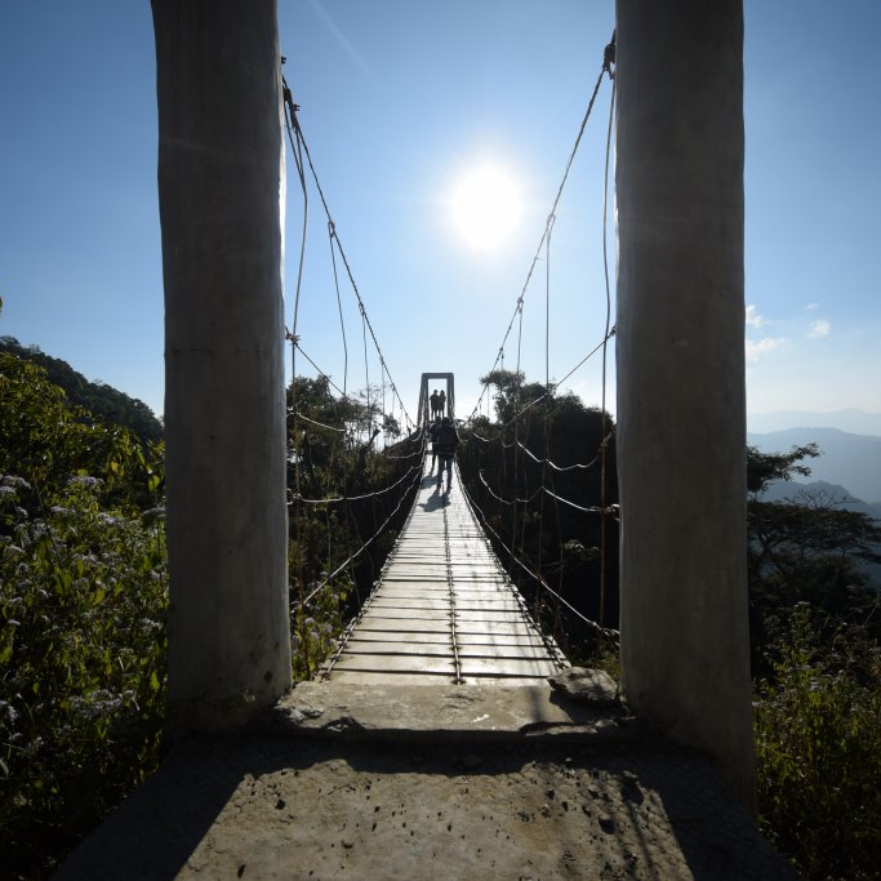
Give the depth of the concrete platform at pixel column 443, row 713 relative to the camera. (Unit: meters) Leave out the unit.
2.96
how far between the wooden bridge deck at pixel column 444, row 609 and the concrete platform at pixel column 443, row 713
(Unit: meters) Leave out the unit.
2.19
